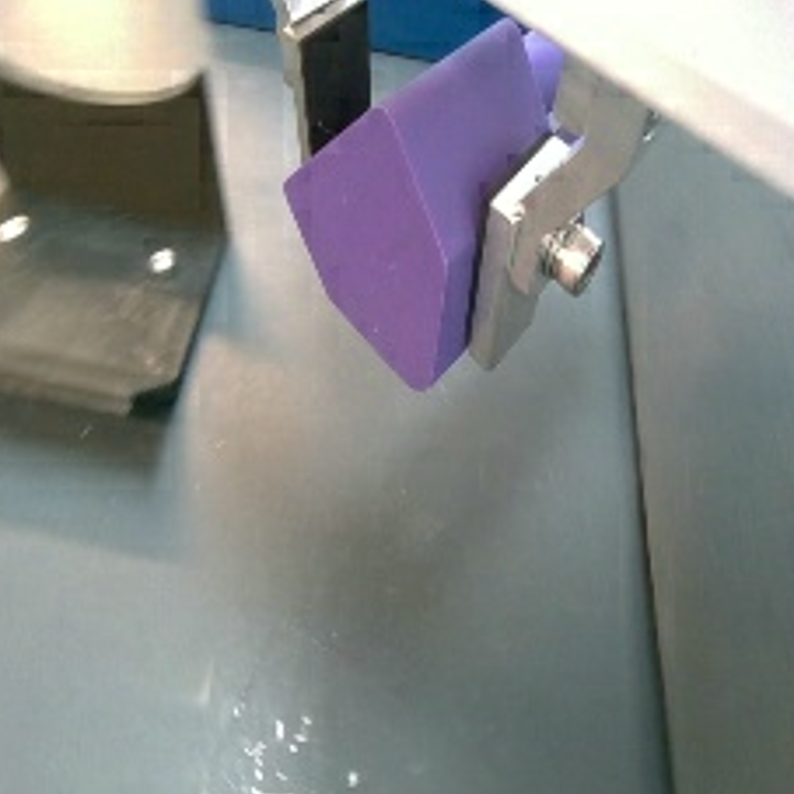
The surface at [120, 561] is 0.0cm above the tabletop.
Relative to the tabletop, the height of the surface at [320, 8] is 14.4cm.
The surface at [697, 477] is 2.4cm above the tabletop.
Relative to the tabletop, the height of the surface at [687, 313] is 2.9cm.
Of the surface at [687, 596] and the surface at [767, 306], the surface at [687, 596] is lower.
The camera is 21.0cm above the tabletop.
